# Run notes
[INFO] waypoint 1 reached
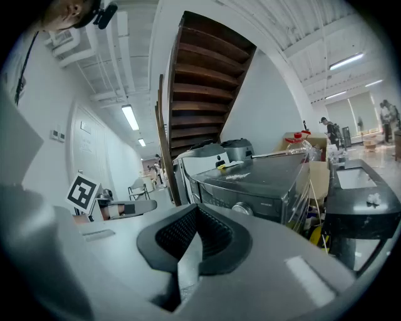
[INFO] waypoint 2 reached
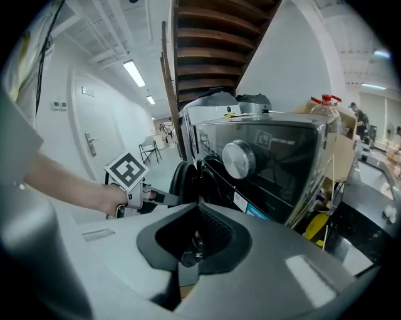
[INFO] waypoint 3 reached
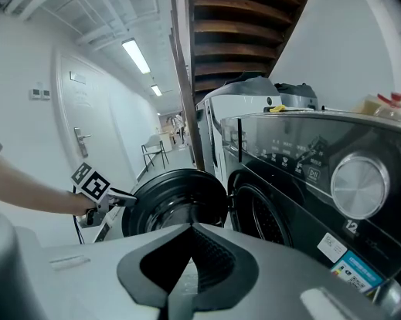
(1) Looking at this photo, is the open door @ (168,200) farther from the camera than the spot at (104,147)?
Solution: no
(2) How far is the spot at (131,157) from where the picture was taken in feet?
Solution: 7.0 ft
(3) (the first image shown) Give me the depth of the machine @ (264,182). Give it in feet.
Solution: 0.8 ft
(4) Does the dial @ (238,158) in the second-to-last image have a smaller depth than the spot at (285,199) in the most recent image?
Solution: yes
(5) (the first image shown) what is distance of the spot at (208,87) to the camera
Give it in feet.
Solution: 4.2 ft
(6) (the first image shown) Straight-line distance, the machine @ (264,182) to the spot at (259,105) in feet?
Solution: 4.8 ft
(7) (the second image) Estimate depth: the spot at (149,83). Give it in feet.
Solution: 7.7 ft
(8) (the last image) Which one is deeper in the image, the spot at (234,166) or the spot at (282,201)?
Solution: the spot at (234,166)
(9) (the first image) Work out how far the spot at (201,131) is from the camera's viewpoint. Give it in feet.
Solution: 6.2 ft
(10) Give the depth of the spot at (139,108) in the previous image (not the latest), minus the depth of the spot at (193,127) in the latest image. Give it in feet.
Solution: 4.1 ft
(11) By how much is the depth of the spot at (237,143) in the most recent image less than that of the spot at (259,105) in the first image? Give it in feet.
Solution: 2.7 ft
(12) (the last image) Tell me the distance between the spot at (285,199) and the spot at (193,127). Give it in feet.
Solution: 5.4 ft
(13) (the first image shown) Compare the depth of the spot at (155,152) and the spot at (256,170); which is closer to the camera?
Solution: the spot at (256,170)
